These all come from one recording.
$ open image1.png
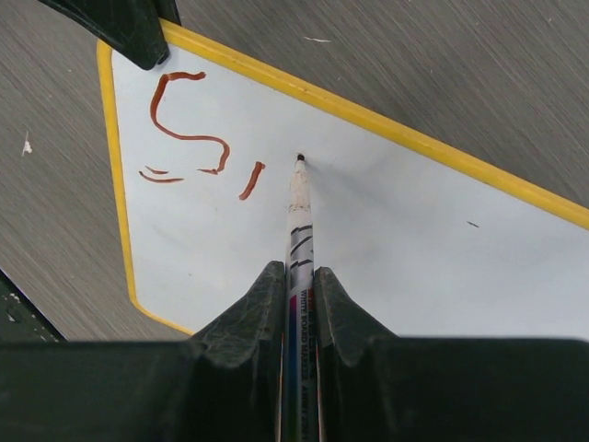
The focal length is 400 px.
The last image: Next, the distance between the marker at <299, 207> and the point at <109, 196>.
29.3 centimeters

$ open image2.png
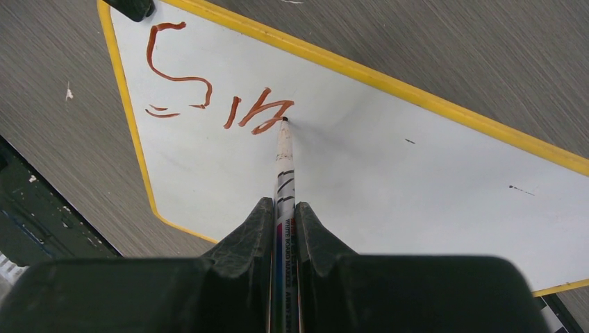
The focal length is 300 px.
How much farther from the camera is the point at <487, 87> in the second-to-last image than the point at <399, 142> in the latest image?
20.1 centimeters

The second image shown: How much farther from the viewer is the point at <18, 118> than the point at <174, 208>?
4.8 centimeters

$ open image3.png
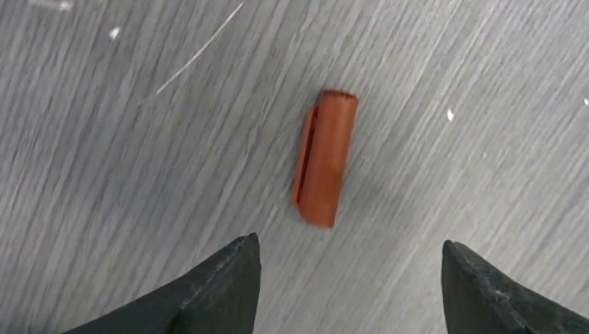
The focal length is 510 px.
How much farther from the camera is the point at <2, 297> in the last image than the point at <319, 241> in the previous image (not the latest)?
9.1 centimeters

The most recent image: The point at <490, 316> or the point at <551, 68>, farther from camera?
the point at <551, 68>

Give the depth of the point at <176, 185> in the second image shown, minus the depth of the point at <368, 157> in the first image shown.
12.2 centimeters

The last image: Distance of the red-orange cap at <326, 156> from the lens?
15.6 centimeters

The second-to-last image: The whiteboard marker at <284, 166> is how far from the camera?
15.2 centimeters

